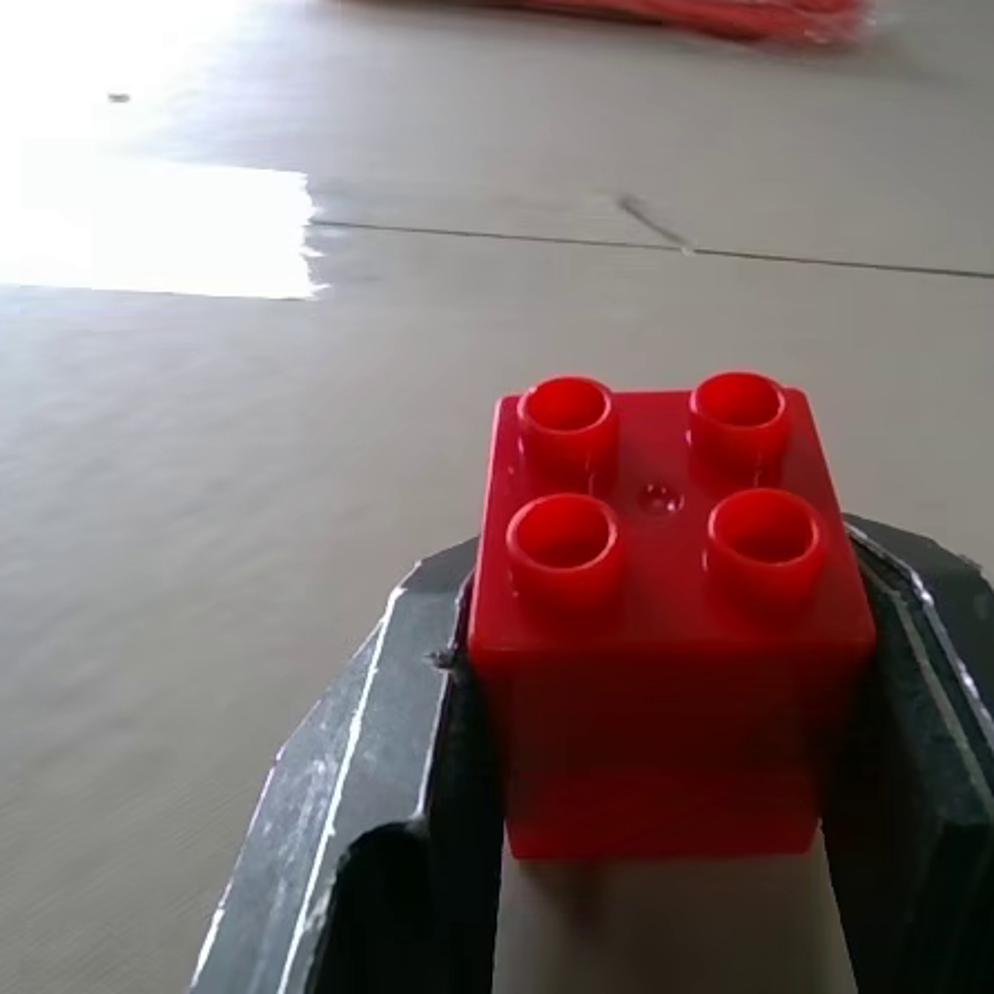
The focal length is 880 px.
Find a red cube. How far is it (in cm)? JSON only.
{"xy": [656, 618], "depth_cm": 6.7}
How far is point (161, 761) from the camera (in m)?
0.097
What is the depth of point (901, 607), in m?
0.069
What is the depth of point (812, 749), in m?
0.075
